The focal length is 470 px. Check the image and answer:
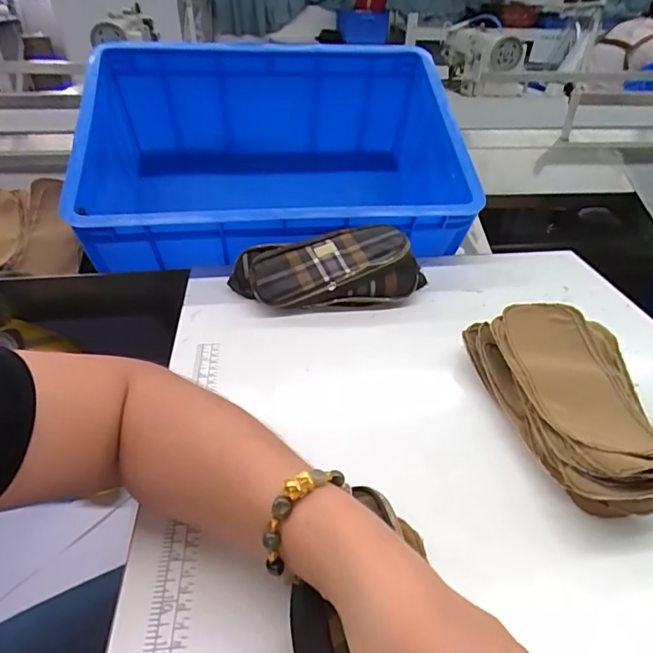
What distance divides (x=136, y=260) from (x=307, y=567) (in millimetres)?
482

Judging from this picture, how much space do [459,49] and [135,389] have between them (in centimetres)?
210.0

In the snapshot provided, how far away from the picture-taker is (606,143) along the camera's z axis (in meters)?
0.98

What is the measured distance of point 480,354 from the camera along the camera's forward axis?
0.44 metres

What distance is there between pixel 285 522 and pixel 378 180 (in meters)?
0.77

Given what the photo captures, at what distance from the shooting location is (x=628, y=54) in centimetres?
184.2

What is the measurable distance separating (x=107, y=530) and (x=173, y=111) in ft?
2.22

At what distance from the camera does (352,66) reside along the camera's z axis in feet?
2.58

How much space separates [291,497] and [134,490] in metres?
0.13

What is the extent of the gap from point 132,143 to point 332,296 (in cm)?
47.6

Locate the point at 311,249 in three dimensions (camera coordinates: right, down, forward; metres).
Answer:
(-0.017, -0.087, 0.532)

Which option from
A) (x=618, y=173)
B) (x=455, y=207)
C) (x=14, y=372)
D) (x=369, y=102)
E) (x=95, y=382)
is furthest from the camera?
(x=618, y=173)

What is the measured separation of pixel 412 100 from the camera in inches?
30.10

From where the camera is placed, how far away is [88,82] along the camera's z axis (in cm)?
63.3

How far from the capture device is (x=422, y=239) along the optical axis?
633mm

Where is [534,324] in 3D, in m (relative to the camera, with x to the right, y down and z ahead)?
(0.203, -0.002, 0.457)

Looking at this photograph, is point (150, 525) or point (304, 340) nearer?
point (150, 525)

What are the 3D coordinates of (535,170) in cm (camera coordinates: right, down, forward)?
(44.4, -33.1, 99.9)

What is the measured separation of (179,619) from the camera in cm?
27.4

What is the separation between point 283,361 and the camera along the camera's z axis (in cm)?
47.4

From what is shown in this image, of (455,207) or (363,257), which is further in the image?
(455,207)

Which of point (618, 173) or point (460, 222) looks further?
point (618, 173)

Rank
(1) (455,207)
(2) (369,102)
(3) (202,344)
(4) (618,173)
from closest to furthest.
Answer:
(3) (202,344) < (1) (455,207) < (2) (369,102) < (4) (618,173)
